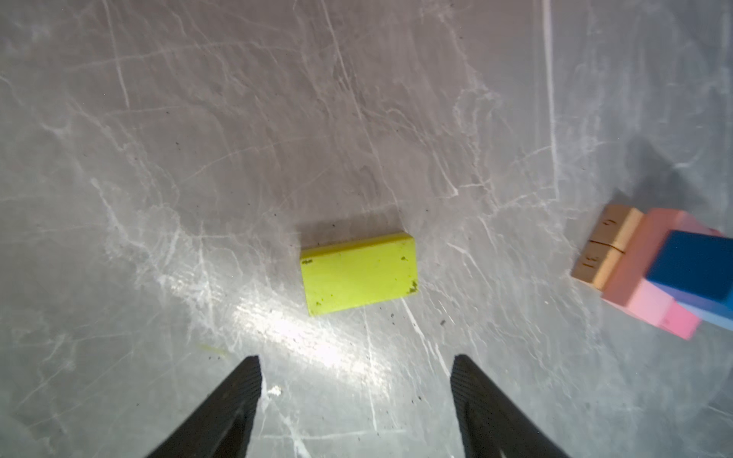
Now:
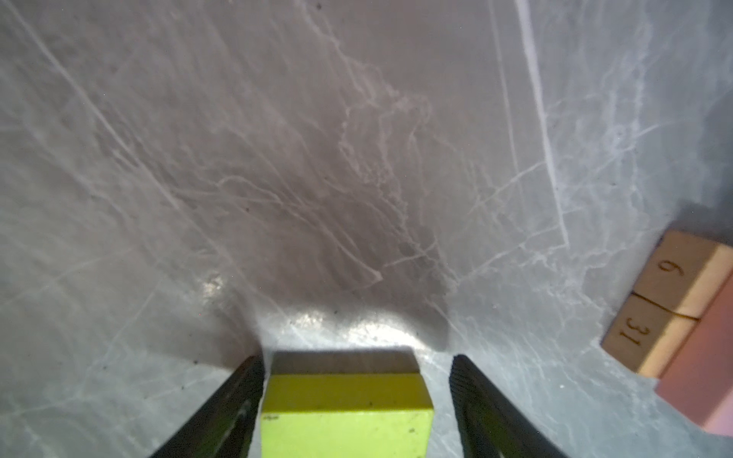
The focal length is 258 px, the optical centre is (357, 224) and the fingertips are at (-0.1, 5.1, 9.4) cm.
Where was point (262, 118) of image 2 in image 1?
[420, 83]
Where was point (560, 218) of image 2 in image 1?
[555, 182]
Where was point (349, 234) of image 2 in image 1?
[446, 161]
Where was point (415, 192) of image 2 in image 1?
[485, 145]
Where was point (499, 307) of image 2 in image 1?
[517, 232]
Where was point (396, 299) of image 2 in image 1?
[462, 210]
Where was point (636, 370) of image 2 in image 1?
[591, 282]
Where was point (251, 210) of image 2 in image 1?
[399, 132]
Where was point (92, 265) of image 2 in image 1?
[299, 140]
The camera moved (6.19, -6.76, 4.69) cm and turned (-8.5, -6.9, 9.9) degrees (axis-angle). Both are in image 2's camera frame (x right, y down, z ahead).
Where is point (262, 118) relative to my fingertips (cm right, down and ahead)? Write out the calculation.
Same point in image 1: (420, 83)
Lens distortion: small
Without the rotation = (420, 83) rotated by (8.5, 6.9, -9.9) degrees = (430, 9)
Disparity in x = 430 - 262 = 168 px
Pixels from centre = 430 - 357 = 73 px
Depth = (focal length * move right - pixels from centre * move ahead) / disparity = (258 * 6.19 - 73 * 4.69) / 168 = (1597.02 - 342.37) / 168 = 1254.65 / 168 = 7.5 cm
Right of the camera: about -2.8 cm
Down from the camera: about -2.9 cm
From the fingertips = (right, down, depth) - fingertips = (-2.8, -2.9, 7.5) - (-0.1, 5.1, 9.4) = (-2.7, -8.0, -1.9) cm
If I closed now, would that point be between the fingertips? no
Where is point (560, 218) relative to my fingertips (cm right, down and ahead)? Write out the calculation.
Same point in image 1: (555, 182)
Lens distortion: small
Without the rotation = (555, 182) rotated by (8.5, 6.9, -9.9) degrees = (606, 92)
Disparity in y = 92 - 218 = -126 px
Pixels from centre = 92 - 224 = -132 px
Depth = (focal length * move down - pixels from centre * move ahead) / disparity = (258 * (-6.76) - (-132) * 4.69) / (-126) = (-1744.08 - (-619.08)) / (-126) = -1125 / (-126) = 8.9 cm
Right of the camera = (x - centre x) * depth / focal length = (560 - 357) * 8.9 / 258 = 7.0 cm
Down from the camera = (y - centre y) * depth / focal length = (218 - 224) * 8.9 / 258 = -0.2 cm
From the fingertips = (right, down, depth) - fingertips = (7.0, -0.2, 8.9) - (-0.1, 5.1, 9.4) = (7.1, -5.3, -0.5) cm
If I closed now, would that point be between the fingertips? no
